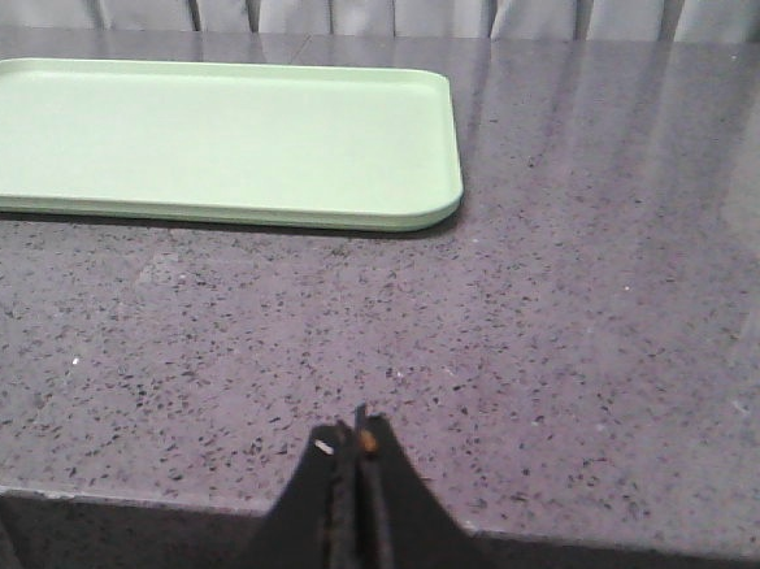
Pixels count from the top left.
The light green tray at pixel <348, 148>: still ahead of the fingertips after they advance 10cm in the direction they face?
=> Yes.
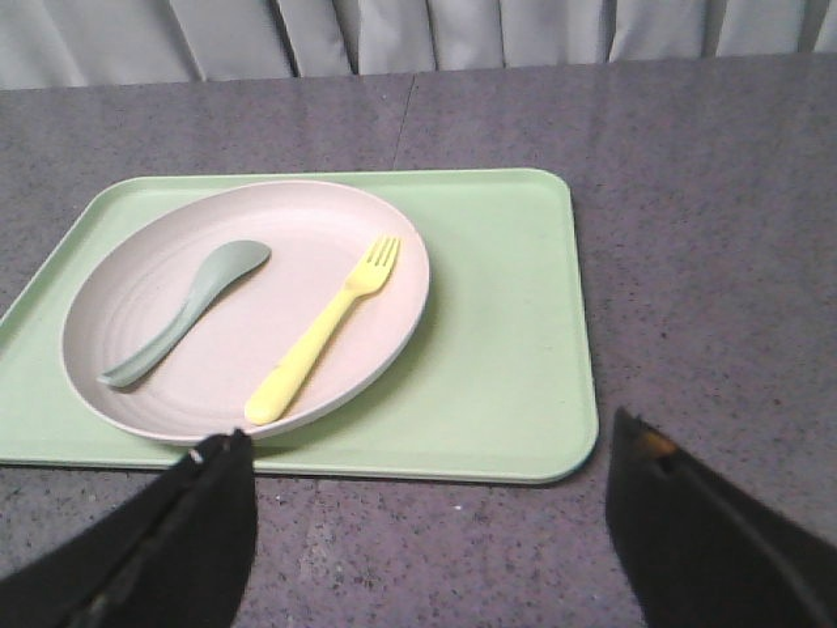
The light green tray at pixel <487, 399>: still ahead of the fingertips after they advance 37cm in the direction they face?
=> No.
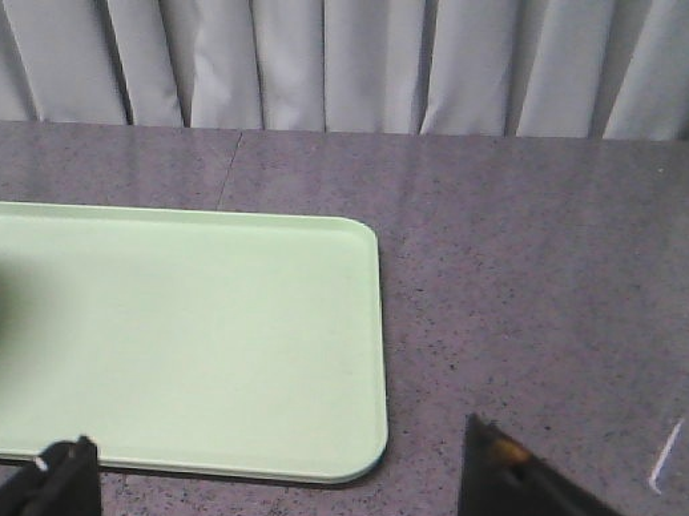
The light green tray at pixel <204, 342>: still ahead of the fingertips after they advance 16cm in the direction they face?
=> Yes.
